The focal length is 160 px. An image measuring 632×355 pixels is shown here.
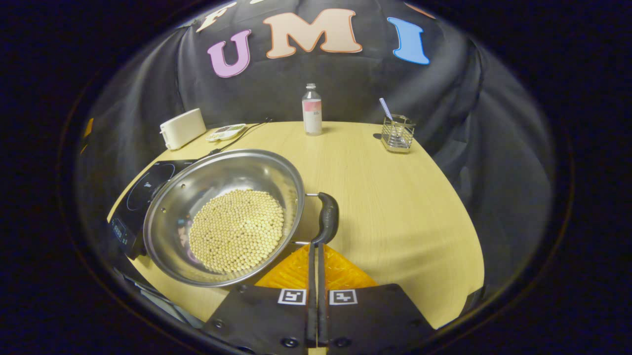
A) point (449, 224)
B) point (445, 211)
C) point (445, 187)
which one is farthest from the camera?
point (445, 187)

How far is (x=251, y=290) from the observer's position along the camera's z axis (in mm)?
63

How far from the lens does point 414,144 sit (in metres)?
0.457

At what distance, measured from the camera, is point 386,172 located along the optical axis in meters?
0.339

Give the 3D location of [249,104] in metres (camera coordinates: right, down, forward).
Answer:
(-0.316, -0.412, 0.614)

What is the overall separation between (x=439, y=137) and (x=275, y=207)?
0.769 metres

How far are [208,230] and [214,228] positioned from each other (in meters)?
0.013

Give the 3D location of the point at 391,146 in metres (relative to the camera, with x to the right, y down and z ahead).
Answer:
(0.208, -0.112, 0.400)

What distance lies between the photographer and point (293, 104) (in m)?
0.601

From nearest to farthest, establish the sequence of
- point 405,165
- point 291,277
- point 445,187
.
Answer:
point 291,277, point 445,187, point 405,165

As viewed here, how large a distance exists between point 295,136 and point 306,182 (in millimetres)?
268

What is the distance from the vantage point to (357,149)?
1.400 ft

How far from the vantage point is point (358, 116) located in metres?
0.598

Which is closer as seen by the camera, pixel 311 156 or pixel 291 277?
pixel 291 277

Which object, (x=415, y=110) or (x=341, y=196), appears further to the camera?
(x=415, y=110)

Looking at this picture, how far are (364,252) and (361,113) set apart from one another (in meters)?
0.594

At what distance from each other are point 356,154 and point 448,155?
607 millimetres

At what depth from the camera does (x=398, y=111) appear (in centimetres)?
53.3

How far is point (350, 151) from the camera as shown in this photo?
1.372 ft

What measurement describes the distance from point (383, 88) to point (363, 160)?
1.265ft

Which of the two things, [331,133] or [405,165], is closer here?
[405,165]

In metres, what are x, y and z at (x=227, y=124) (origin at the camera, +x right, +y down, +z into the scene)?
(-0.479, -0.347, 0.707)

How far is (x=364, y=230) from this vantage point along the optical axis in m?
0.224
